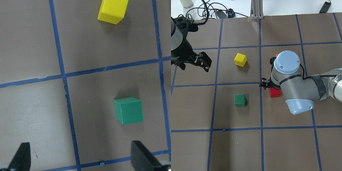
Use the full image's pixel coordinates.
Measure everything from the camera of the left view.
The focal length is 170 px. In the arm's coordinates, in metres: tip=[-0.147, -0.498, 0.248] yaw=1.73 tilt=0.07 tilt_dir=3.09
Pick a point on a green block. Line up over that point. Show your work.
Green block: at (128, 111)
Spot straight below the gripper: (70, 105)
Error right in the image ≈ 0.124 m
Error up in the image ≈ -0.008 m
Image right, in the arm's axes = (cos(yaw), sin(yaw)) = (cos(1.73), sin(1.73)) = (-0.159, 0.987)
Image up, in the arm's axes = (-sin(yaw), cos(yaw)) = (-0.987, -0.159)
Move = error right · image right + error up · image up = 0.124 · (-0.159, 0.987) + (-0.008) · (-0.987, -0.159) = (-0.012, 0.124) m
New position = tip + move = (-0.147, -0.498) + (-0.012, 0.124) = (-0.159, -0.374) m
Distance to move = √((-0.012)² + 0.124²) = 0.125 m
Lined up before moving (within 0.02 m)? 0.125 ≥ 0.02, so no
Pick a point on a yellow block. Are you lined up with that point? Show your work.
Yellow block: at (112, 11)
Spot straight below the gripper: (70, 105)
Error right in the image ≈ 0.090 m
Error up in the image ≈ 0.206 m
Image right, in the arm's axes = (cos(yaw), sin(yaw)) = (cos(1.73), sin(1.73)) = (-0.159, 0.987)
Image up, in the arm's axes = (-sin(yaw), cos(yaw)) = (-0.987, -0.159)
Move = error right · image right + error up · image up = 0.090 · (-0.159, 0.987) + 0.206 · (-0.987, -0.159) = (-0.218, 0.056) m
New position = tip + move = (-0.147, -0.498) + (-0.218, 0.056) = (-0.365, -0.442) m
Distance to move = √((-0.218)² + 0.056²) = 0.225 m
Lined up (within 0.02 m)? 0.225 ≥ 0.02, so no
